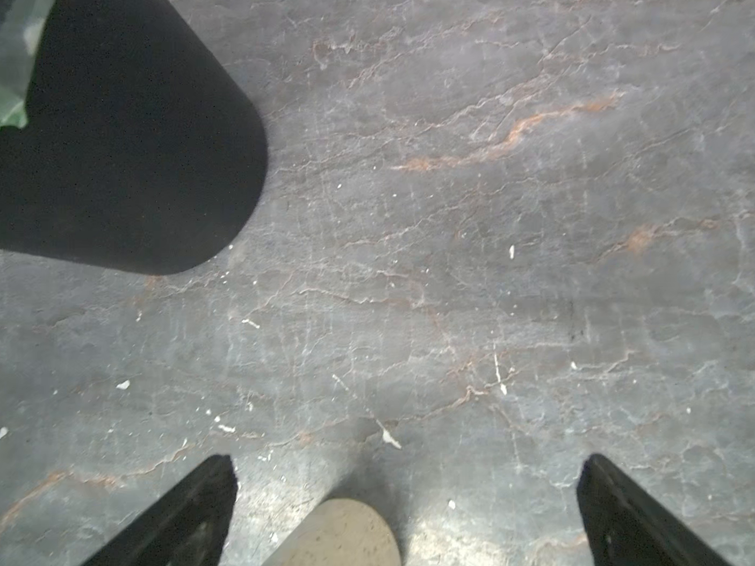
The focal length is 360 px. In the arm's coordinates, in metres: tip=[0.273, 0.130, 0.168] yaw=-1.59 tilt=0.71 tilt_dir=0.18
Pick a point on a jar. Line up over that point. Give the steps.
Jar: at (333, 545)
Where the gripper would land: (449, 404)
Error right in the picture ≈ -0.057 m
Error up in the picture ≈ -0.061 m
Picture right, in the arm's axes = (cos(yaw), sin(yaw)) = (cos(-1.59), sin(-1.59)) = (-0.019, -1.000)
Picture up, in the arm's axes = (-sin(yaw), cos(yaw)) = (1.000, -0.019)
Move = error right * picture right + error up * picture up = -0.057 * (-0.019, -1.000) + (-0.061) * (1.000, -0.019) = (-0.060, 0.058) m
New position = tip + move = (0.273, 0.130) + (-0.060, 0.058) = (0.213, 0.188) m
Length of the move = sqrt((-0.060)^2 + 0.058^2) = 0.083 m
Lined up to begin with (within 0.02 m)? 0.083 >= 0.02, so no
